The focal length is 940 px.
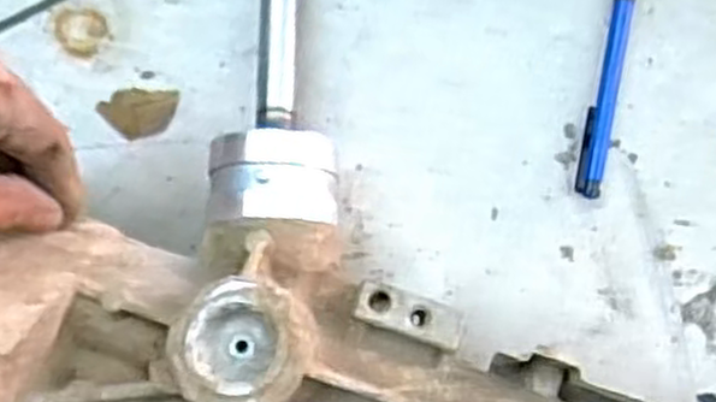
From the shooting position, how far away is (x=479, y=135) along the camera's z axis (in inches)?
16.76

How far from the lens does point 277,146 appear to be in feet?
1.291

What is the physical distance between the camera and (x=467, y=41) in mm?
427

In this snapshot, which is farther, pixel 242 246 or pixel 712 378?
pixel 712 378

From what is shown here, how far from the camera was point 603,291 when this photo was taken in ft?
1.349

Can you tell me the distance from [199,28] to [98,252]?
0.414ft

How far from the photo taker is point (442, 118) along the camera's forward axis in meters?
0.429

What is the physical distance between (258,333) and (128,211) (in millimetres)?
133

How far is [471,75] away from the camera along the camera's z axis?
16.82 inches

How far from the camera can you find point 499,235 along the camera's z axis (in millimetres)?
421

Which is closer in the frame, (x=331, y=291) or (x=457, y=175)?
(x=331, y=291)

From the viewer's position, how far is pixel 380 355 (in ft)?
1.165

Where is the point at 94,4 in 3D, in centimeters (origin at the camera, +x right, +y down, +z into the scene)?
(-12.0, -9.0, 45.0)

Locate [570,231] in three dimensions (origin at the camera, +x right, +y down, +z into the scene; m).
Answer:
(0.096, 0.014, 0.414)

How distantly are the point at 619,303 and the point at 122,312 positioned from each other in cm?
21.0

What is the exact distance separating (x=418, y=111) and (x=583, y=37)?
0.267ft

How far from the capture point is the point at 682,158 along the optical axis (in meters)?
0.411

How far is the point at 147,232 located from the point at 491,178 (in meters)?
0.158

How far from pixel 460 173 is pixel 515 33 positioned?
2.71 inches

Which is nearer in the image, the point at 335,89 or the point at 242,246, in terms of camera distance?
the point at 242,246

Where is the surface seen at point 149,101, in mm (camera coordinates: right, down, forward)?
(-92, -44, 436)
